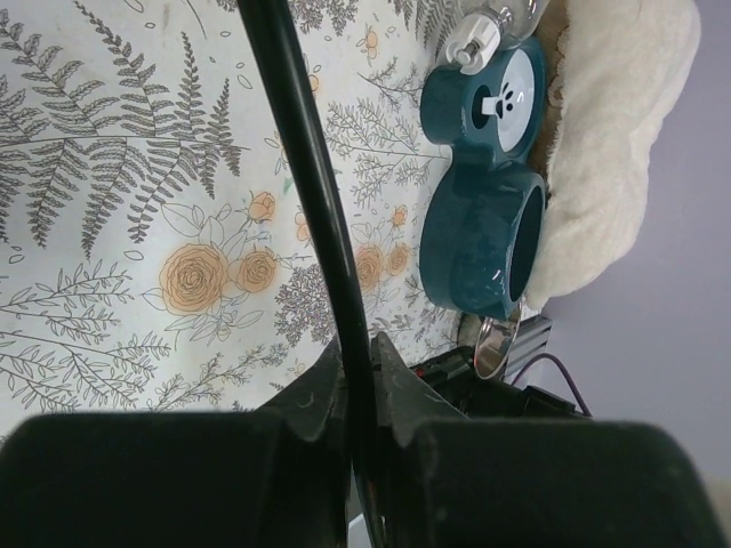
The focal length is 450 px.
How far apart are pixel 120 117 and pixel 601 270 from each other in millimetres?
501

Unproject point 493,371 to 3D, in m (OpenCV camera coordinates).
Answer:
(0.158, 0.116, 0.554)

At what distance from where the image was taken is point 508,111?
1.402 feet

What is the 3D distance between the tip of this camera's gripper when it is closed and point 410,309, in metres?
0.28

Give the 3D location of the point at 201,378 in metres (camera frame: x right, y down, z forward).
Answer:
(-0.098, 0.059, 0.262)

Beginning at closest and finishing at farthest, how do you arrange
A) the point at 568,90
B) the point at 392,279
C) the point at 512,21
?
the point at 512,21 < the point at 392,279 < the point at 568,90

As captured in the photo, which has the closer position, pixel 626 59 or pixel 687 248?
pixel 626 59

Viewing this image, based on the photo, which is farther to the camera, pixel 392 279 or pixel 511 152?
pixel 511 152

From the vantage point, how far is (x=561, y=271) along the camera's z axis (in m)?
0.49

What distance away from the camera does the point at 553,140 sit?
1.465 feet

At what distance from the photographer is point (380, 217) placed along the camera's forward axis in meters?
0.35

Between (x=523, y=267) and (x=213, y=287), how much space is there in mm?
336

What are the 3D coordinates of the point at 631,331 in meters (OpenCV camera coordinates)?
(0.440, 0.089, 0.737)

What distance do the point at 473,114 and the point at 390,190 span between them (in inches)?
3.47

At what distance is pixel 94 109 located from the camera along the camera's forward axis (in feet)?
0.60

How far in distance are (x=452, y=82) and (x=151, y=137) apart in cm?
22.7

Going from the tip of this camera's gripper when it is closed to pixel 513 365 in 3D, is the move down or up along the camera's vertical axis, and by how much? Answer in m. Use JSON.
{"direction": "down", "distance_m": 0.122}

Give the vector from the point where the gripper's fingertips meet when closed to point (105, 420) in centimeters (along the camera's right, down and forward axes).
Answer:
(-2.3, -0.6, -10.8)

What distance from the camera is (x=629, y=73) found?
0.41 meters

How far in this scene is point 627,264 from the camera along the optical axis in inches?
28.60

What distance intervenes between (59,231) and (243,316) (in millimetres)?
112

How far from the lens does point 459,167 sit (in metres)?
0.41

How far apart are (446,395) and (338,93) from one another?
23.9cm

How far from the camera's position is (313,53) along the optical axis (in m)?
0.26

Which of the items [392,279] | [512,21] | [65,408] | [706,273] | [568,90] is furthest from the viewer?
[706,273]

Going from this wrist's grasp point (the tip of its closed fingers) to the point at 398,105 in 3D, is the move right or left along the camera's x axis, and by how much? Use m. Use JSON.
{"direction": "right", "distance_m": 0.025}

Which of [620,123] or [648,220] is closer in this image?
[620,123]
